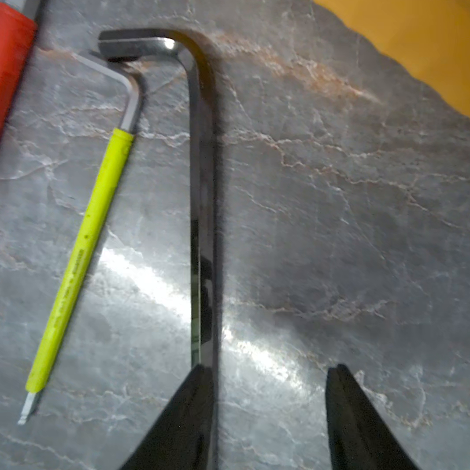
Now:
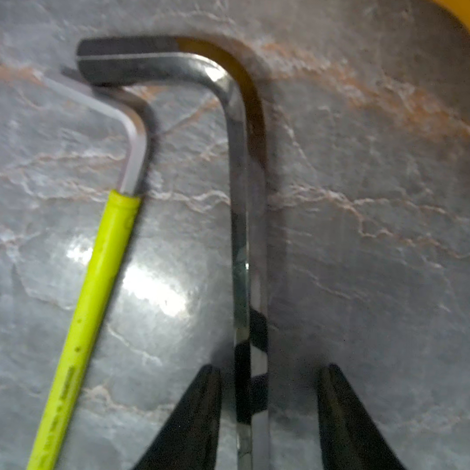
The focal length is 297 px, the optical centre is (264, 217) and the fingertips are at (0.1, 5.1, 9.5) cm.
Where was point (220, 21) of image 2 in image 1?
[189, 21]
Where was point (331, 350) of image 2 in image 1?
[263, 251]
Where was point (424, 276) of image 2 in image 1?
[329, 196]
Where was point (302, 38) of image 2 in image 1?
[242, 32]
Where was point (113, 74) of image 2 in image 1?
[119, 51]
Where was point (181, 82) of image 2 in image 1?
[162, 57]
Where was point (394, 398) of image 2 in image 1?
[309, 291]
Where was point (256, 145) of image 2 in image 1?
[206, 95]
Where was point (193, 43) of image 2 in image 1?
[170, 33]
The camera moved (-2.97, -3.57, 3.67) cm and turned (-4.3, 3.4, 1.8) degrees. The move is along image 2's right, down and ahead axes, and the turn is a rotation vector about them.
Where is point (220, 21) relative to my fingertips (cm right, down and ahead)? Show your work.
In image 1: (189, 21)
Lens distortion: small
With the camera's turn undone = (189, 21) rotated by (4.3, -3.4, -1.8) degrees = (158, -14)
Shift in x = 158 − 220 = -62 px
Pixels from centre = 158 − 264 = -106 px
Depth = (focal length × move right − pixels from centre × move ahead) ÷ shift = (297 × (-2.97) − (-106) × 3.67) ÷ (-62) = (-882.09 − (-389.02)) ÷ (-62) = -493.07 ÷ (-62) = 8.0 cm
Right of the camera ≈ -1.2 cm
Down from the camera ≈ -4.9 cm
Offset = (right, down, depth) − fingertips = (-1.2, -4.9, 8.0) − (0.1, 5.1, 9.5) = (-1.3, -10.0, -1.5) cm
Between the fingers? no
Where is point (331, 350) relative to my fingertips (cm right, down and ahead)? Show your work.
In image 1: (263, 251)
Lens distortion: small
With the camera's turn undone = (263, 251) rotated by (4.3, -3.4, -1.8) degrees = (246, 229)
Shift in y = 229 − 350 = -121 px
Pixels from centre = 229 − 217 = 12 px
Depth = (focal length × move down − pixels from centre × move ahead) ÷ shift = (297 × (-3.57) − 12 × 3.67) ÷ (-121) = (-1060.29 − 44.04) ÷ (-121) = -1104.33 ÷ (-121) = 9.1 cm
Right of the camera ≈ 2.0 cm
Down from the camera ≈ 3.8 cm
Offset = (right, down, depth) − fingertips = (2.0, 3.8, 9.1) − (0.1, 5.1, 9.5) = (1.9, -1.3, -0.4) cm
Between the fingers? maybe
